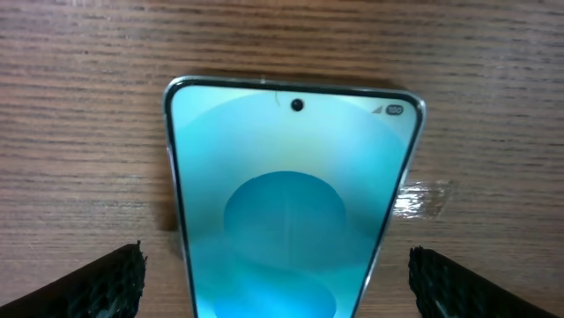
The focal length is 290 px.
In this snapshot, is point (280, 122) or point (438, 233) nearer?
point (280, 122)

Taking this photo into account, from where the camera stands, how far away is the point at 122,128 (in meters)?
0.086

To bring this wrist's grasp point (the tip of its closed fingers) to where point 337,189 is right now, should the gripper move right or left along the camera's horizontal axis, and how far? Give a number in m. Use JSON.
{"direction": "right", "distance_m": 0.018}

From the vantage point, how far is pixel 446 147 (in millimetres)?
95

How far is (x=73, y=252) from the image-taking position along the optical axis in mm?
110

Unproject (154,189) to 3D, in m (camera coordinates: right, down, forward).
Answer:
(-0.044, 0.010, 0.097)

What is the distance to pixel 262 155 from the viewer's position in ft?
0.273

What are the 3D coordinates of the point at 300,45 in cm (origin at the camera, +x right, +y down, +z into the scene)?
(0.5, -3.1, 7.6)

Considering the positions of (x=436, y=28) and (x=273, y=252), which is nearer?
(x=436, y=28)

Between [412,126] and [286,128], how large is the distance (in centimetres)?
3.5

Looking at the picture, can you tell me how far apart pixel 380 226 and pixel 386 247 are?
0.083ft

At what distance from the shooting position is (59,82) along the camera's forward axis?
0.078 m

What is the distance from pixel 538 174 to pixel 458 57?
0.194 feet

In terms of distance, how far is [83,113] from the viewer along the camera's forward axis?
83 mm

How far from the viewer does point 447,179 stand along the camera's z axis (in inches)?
4.00

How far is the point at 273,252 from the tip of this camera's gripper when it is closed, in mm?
7

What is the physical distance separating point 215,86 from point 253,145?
0.063ft

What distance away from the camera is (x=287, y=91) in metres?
0.074

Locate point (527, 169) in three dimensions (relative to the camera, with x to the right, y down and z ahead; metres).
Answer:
(0.088, 0.003, 0.101)

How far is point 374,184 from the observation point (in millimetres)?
89

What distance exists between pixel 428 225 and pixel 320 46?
82 mm

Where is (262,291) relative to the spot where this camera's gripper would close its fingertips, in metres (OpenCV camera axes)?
(-0.007, 0.018, 0.018)

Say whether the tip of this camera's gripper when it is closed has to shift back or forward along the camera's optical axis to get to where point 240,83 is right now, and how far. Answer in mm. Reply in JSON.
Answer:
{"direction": "back", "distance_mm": 21}

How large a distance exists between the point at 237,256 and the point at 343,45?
7.8cm

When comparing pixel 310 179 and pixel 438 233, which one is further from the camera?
pixel 438 233
